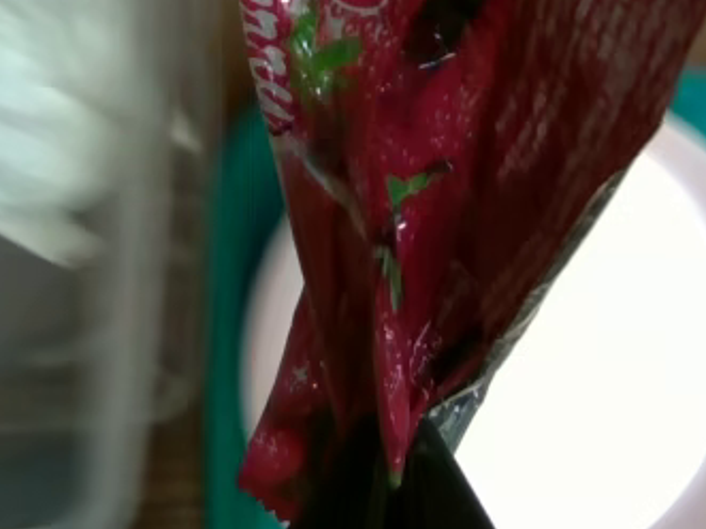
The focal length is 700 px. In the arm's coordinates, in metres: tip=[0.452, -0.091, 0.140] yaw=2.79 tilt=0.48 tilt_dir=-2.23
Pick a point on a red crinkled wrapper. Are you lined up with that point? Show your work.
Red crinkled wrapper: at (455, 92)
Spot straight below the gripper: (327, 299)
Offset right in the image ≈ 0.009 m
Offset up in the image ≈ 0.048 m
Image right, in the arm's axes = (cos(yaw), sin(yaw)) = (cos(2.79), sin(2.79)) = (-0.939, 0.344)
Image up, in the arm's axes = (-sin(yaw), cos(yaw)) = (-0.344, -0.939)
Move = offset right × image right + offset up × image up = 0.009 × (-0.939, 0.344) + 0.048 × (-0.344, -0.939) = (-0.025, -0.042) m
Target = tip + move = (0.452, -0.091) + (-0.025, -0.042) = (0.427, -0.133) m
Length of the move = √((-0.025)² + (-0.042)²) = 0.049 m
Lined up (within 0.02 m)? 0.049 ≥ 0.02, so no
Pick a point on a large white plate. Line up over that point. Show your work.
Large white plate: at (647, 372)
Spot straight below the gripper: (327, 299)
Offset right in the image ≈ 0.115 m
Offset up in the image ≈ -0.028 m
Image right, in the arm's axes = (cos(yaw), sin(yaw)) = (cos(2.79), sin(2.79)) = (-0.939, 0.344)
Image up, in the arm's axes = (-sin(yaw), cos(yaw)) = (-0.344, -0.939)
Move = offset right × image right + offset up × image up = 0.115 × (-0.939, 0.344) + (-0.028) × (-0.344, -0.939) = (-0.098, 0.066) m
Target = tip + move = (0.452, -0.091) + (-0.098, 0.066) = (0.354, -0.025) m
Length of the move = √((-0.098)² + 0.066²) = 0.118 m
Lined up to begin with (within 0.02 m)? 0.118 ≥ 0.02, so no
